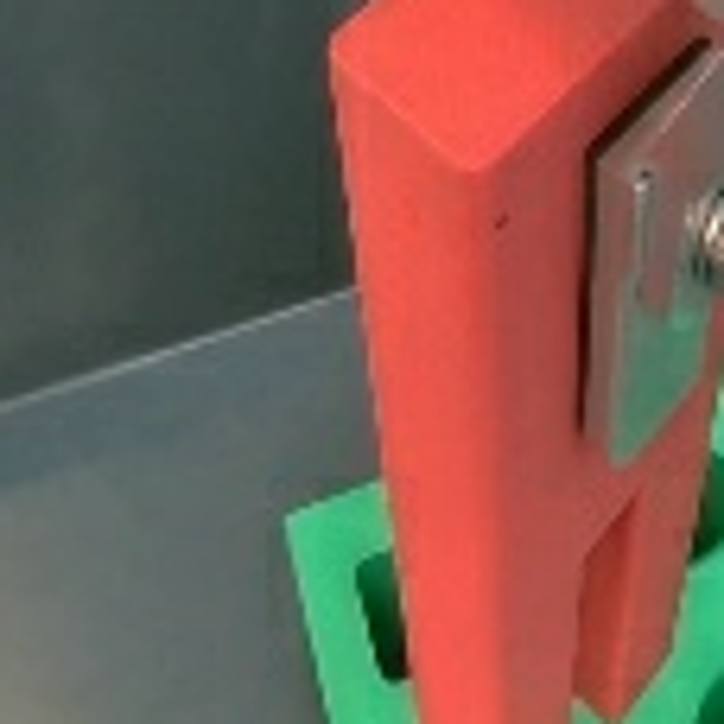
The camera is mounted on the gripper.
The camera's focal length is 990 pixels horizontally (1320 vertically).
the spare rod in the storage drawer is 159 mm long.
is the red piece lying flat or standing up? it's standing upright.
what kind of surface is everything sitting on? it's a smooth, plain grey surface.
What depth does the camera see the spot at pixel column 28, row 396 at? 419 millimeters.
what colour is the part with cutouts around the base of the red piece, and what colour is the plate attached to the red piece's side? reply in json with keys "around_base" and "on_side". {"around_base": "green", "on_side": "silver"}
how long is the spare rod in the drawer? 159 mm
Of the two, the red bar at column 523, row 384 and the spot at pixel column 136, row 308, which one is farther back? The spot at pixel column 136, row 308.
